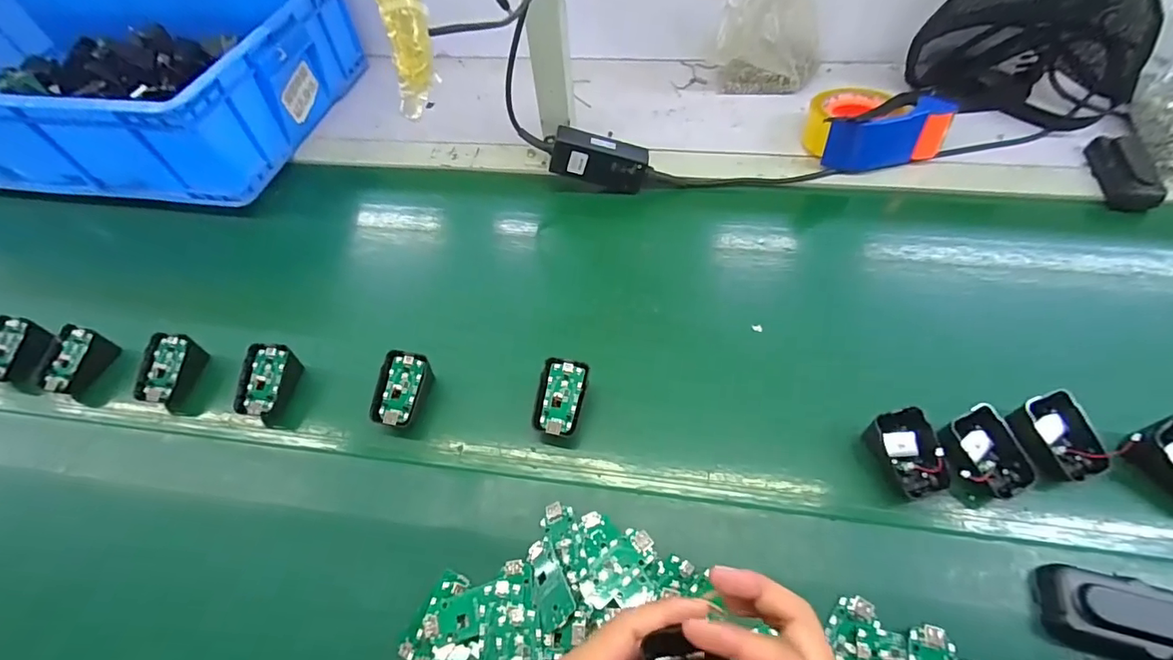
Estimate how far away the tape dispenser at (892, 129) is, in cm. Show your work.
Opposite edges: (806, 127), (947, 134)
Actual span ≈ 17.5 cm
Span in the image = √((947 − 806)² + (134 − 127)²) = 141 px
Focal length ≈ 500 px
Depth = focal length × actual span ÷ span in the image = 500 × 17.5 ÷ 141 = 62.1 cm
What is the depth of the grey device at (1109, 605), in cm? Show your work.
Opposite edges: (1032, 600), (1172, 628)
Actual span ≈ 9.9 cm
Span in the image = √((1172 − 1032)² + (628 − 600)²) = 143 px
Depth = focal length × actual span ÷ span in the image = 500 × 9.9 ÷ 143 = 34.6 cm
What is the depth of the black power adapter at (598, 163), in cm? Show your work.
Opposite edges: (552, 149), (646, 176)
Actual span ≈ 11.8 cm
Span in the image = √((646 − 552)² + (176 − 149)²) = 98 px
Depth = focal length × actual span ÷ span in the image = 500 × 11.8 ÷ 98 = 60.2 cm
